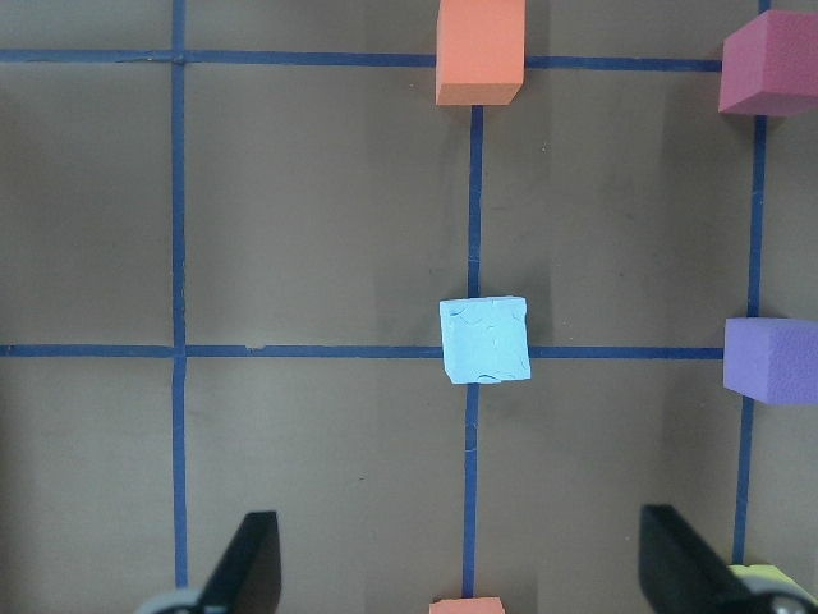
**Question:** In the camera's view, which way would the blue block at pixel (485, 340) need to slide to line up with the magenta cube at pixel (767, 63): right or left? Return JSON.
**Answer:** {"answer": "right"}

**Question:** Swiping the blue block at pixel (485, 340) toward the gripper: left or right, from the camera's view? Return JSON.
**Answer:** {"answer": "left"}

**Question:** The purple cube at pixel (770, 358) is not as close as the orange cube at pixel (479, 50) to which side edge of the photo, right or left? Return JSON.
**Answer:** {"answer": "left"}

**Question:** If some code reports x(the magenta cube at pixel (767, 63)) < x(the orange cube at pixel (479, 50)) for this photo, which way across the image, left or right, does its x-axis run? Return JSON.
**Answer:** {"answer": "left"}

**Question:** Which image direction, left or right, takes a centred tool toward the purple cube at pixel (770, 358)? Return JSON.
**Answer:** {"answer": "right"}

